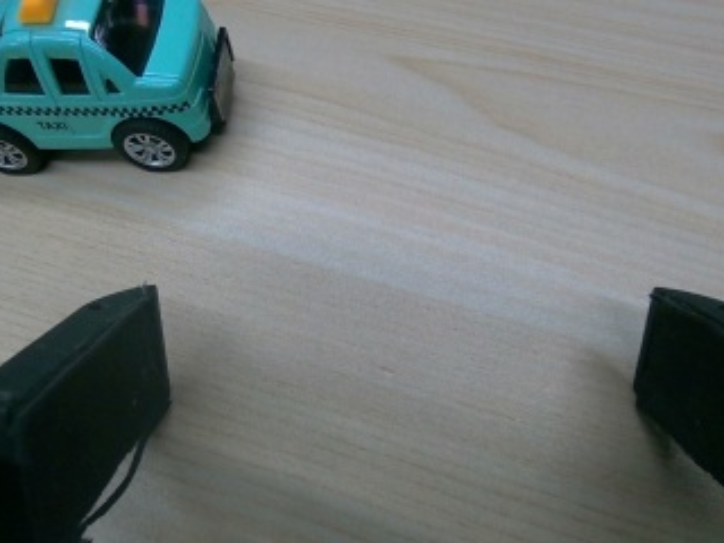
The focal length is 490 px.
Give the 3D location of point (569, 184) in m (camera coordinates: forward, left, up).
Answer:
(0.123, -0.051, 0.022)

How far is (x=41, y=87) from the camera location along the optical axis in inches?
4.16

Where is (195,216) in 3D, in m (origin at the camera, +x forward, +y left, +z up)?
(0.118, 0.040, 0.013)

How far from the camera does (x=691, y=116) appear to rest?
0.437 ft

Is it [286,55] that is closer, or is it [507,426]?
[507,426]

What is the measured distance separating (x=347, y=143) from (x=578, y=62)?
7.3 centimetres

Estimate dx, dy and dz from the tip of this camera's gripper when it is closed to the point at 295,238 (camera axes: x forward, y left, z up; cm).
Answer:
(0.3, 2.3, 1.4)

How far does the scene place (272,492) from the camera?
3.57 inches

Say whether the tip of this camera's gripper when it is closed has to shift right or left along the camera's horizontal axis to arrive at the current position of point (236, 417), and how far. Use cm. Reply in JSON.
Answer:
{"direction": "left", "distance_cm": 3.2}

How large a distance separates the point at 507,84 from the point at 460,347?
79 mm

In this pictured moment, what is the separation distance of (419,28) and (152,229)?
98 millimetres

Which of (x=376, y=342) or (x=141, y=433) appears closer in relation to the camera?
(x=141, y=433)

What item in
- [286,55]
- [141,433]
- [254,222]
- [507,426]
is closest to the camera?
[141,433]

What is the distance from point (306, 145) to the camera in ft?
0.419

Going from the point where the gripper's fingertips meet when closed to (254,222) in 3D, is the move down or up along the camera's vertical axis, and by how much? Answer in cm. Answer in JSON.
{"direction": "up", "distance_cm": 1.8}

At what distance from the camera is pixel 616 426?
9.6 centimetres

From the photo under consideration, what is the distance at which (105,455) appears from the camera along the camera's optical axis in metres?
0.064

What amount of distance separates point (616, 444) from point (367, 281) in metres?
0.059

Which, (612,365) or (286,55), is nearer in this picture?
(612,365)

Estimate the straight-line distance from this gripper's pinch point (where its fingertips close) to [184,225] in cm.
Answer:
5.3

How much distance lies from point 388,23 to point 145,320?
12.0cm

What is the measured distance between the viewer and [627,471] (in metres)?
0.093

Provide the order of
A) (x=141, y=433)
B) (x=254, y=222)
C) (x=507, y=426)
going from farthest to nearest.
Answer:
(x=254, y=222) → (x=507, y=426) → (x=141, y=433)

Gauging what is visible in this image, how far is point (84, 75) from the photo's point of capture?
0.338 ft

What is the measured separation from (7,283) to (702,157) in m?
0.172

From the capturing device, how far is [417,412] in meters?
0.097

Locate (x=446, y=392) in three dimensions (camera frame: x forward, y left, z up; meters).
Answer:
(0.099, -0.017, -0.024)
